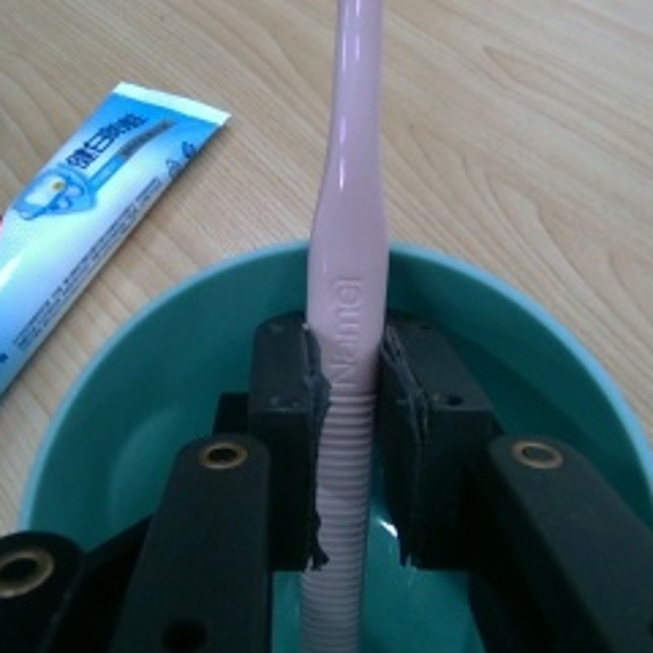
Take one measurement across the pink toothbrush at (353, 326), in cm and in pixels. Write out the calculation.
Actual size ≈ 1.2 cm
Edges: (307, 325), (381, 327)
Size in pixels = √((381 - 307)² + (327 - 325)²) = 74 px
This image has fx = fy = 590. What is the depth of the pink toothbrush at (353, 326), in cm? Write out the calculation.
Depth = focal length × actual size / size in pixels = 590 × 1.2 / 74 = 9.6 cm
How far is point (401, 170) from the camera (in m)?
0.233
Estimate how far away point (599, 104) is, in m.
0.234
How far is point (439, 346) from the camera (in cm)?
9.2
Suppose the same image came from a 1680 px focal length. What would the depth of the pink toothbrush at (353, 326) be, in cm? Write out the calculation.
Depth = focal length × actual size / size in pixels = 1680 × 1.2 / 74 = 27.2 cm
